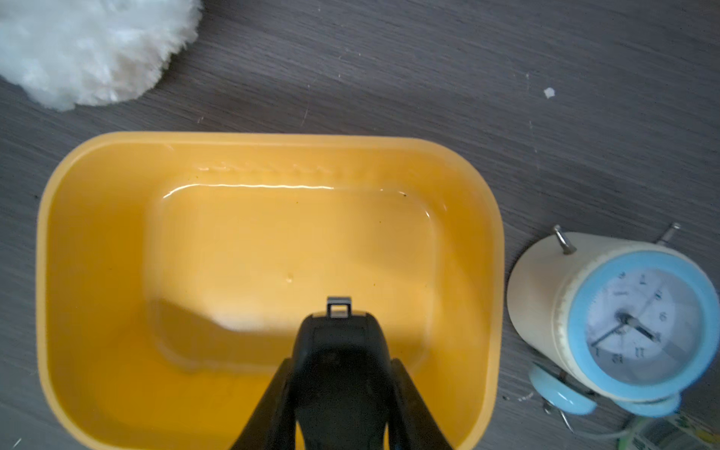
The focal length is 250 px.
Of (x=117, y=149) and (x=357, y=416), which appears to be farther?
(x=117, y=149)

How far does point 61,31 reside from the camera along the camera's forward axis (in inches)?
4.71

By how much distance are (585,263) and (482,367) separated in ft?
0.254

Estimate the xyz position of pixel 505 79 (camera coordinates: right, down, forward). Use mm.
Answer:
(107, -101, 192)

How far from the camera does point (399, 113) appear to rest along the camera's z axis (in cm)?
19.4

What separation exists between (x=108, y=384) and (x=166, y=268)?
0.073 metres

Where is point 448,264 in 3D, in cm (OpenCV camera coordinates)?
(6.1, 2.6, 17.9)

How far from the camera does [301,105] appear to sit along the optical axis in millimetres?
195

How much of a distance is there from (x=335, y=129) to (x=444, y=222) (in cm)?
10.4

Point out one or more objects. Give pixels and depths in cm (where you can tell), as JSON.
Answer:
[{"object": "car key", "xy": [339, 335]}, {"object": "storage box", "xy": [67, 241], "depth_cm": 13.9}, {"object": "alarm clock", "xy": [624, 323], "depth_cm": 14.1}]

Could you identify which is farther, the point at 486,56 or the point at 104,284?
the point at 486,56

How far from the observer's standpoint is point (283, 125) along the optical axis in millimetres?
196

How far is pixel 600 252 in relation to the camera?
144 mm

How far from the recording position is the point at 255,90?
196 millimetres

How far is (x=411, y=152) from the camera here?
132 mm

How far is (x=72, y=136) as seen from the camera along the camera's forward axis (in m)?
0.201

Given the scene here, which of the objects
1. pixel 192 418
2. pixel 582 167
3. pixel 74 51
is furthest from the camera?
pixel 582 167

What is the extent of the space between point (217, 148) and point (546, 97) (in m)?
0.227
